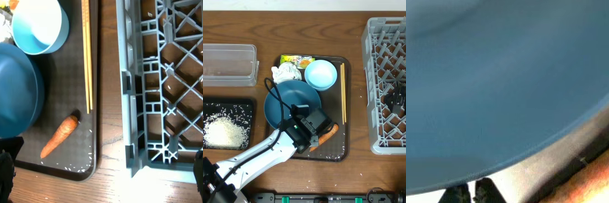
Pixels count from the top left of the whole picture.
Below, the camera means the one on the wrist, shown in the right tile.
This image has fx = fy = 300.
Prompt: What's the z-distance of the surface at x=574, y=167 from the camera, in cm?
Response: 14.4 cm

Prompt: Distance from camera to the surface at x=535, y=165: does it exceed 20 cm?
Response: No

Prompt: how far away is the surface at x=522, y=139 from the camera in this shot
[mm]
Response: 85 mm

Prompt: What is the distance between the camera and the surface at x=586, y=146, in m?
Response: 0.143 m

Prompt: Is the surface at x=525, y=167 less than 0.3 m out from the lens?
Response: Yes

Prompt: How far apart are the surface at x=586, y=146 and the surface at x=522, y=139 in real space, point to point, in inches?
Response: 2.6 in

